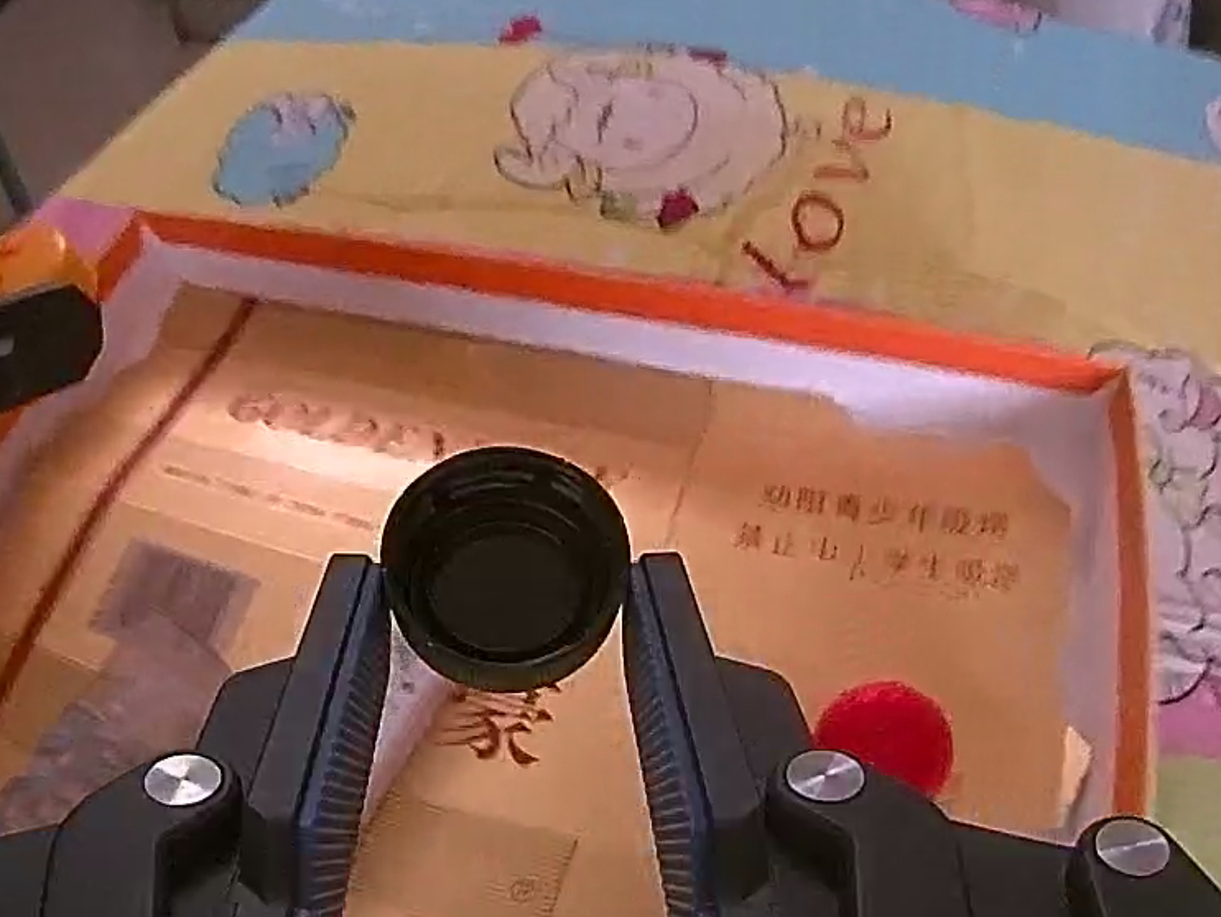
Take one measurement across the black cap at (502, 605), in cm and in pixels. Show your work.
True size ≈ 3.0 cm
Opposite edges: (498, 692), (510, 448)
Size in the image = √((510 - 498)² + (692 - 448)²) = 244 px
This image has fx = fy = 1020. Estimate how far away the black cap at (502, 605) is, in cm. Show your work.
Distance = focal length · true size / size in the image = 1020 · 3.0 / 244 = 12.5 cm
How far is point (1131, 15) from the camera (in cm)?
113.0
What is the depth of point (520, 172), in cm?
35.9
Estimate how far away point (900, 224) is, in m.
0.321
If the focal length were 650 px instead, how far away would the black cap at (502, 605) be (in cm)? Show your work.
Distance = focal length · true size / size in the image = 650 · 3.0 / 244 = 8.0 cm
